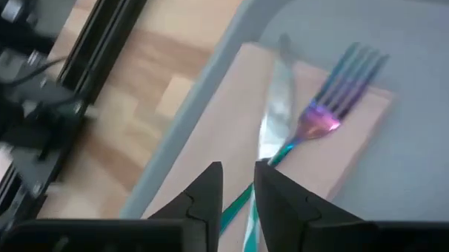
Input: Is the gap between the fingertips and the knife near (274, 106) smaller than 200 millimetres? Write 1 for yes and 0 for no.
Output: 1
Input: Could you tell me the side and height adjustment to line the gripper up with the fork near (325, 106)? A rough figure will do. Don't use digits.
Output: sixty-nine millimetres to the right, then eleven millimetres up
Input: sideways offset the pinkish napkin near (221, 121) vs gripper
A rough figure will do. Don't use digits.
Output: five millimetres to the left
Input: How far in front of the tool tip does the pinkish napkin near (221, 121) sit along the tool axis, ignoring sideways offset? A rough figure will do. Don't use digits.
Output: one hundred one millimetres
